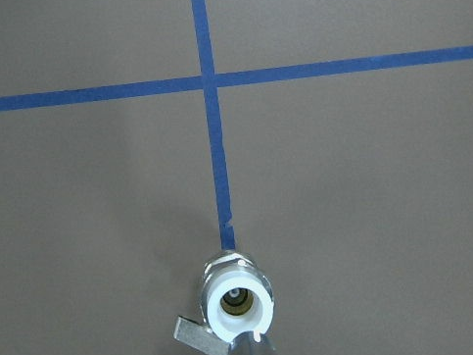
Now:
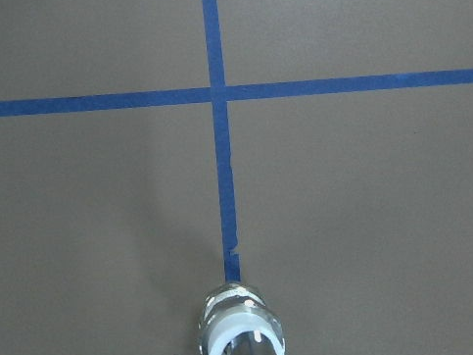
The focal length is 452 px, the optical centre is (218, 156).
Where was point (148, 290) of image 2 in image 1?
[152, 262]
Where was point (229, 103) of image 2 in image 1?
[219, 89]
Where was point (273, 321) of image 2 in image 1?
[263, 277]
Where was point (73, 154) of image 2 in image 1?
[79, 141]
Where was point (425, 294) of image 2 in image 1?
[403, 256]
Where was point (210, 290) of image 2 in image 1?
[207, 258]
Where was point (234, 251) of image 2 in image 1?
[229, 224]
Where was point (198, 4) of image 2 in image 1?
out of view
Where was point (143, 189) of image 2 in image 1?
[144, 171]
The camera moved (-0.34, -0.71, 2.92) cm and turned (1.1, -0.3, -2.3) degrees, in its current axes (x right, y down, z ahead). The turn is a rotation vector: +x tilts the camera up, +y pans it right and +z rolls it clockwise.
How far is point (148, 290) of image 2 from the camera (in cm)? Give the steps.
In image 1: (152, 262)
Lens distortion: small
With the camera's turn undone = (152, 262) rotated by (-1.1, 0.3, 2.3) degrees = (150, 268)
Disparity in y = 268 - 290 = -22 px
Pixels from centre = 268 - 156 = 112 px
Depth = (focal length * move down - pixels from centre * move ahead) / disparity = (452 * (-0.71) - 112 * 2.92) / (-22) = (-320.92 - 327.04) / (-22) = -647.96 / (-22) = 29.5 cm
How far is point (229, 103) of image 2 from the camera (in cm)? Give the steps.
In image 1: (219, 89)
Lens distortion: small
With the camera's turn undone = (219, 89) rotated by (-1.1, 0.3, 2.3) degrees = (224, 98)
Disparity in x = 224 - 229 = -5 px, too small to triangulate
Depth ~ 30.0 cm
